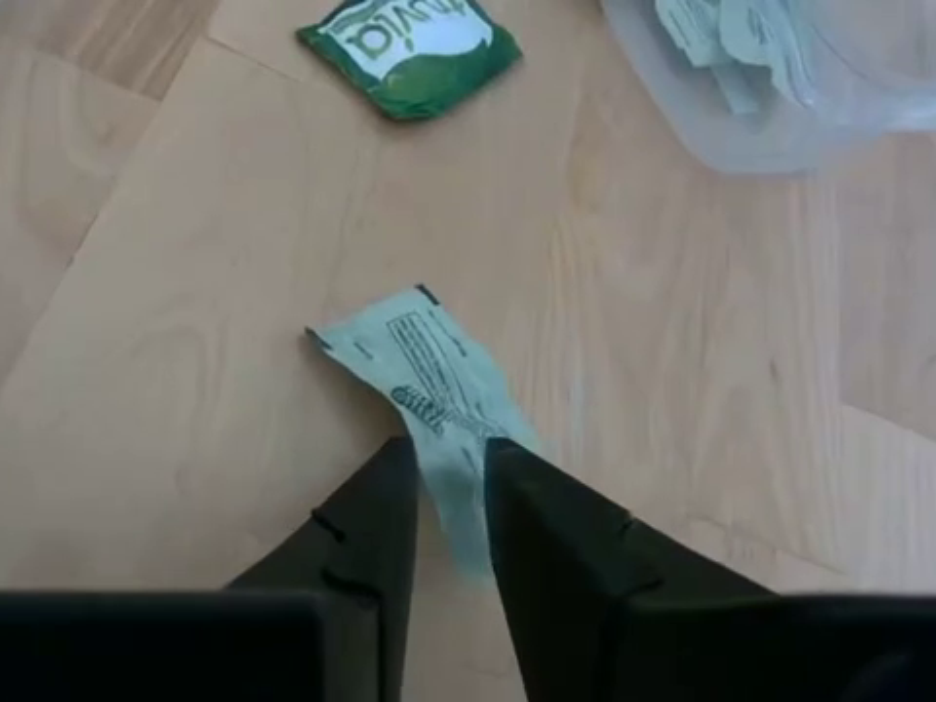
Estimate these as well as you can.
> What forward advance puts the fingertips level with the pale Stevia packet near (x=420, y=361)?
Approx. 1.7 cm.
